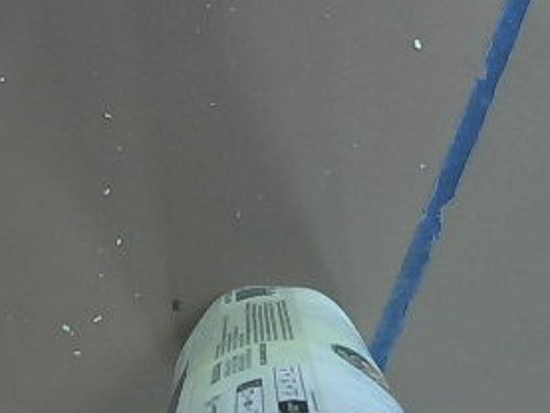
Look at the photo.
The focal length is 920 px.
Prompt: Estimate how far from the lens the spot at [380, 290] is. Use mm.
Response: That's 388 millimeters.

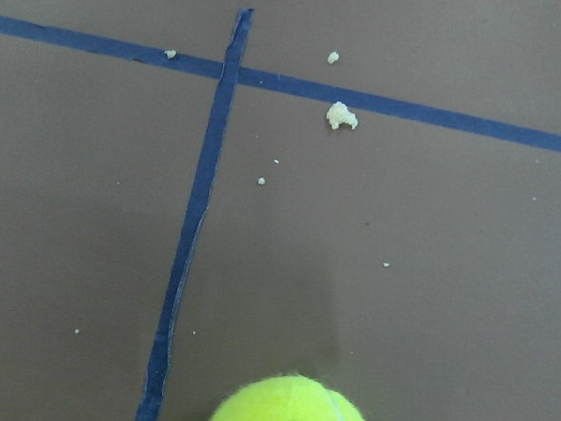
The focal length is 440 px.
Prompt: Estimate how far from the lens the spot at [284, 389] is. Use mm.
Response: That's 175 millimeters.

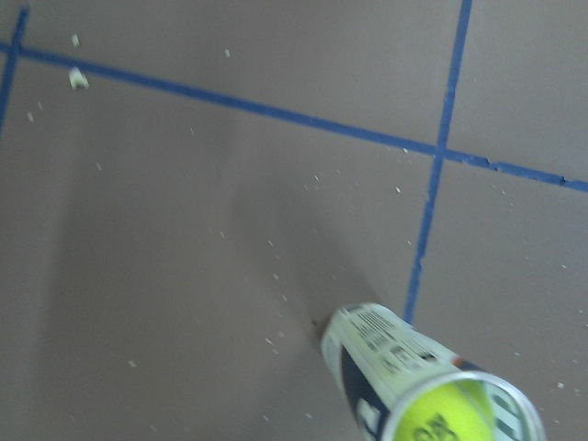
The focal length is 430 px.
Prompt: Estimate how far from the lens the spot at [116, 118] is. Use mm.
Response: That's 390 millimeters.

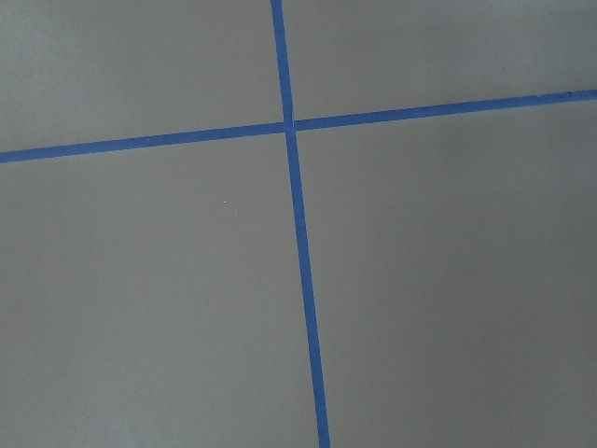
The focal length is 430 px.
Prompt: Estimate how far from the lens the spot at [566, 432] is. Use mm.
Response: That's 399 millimeters.

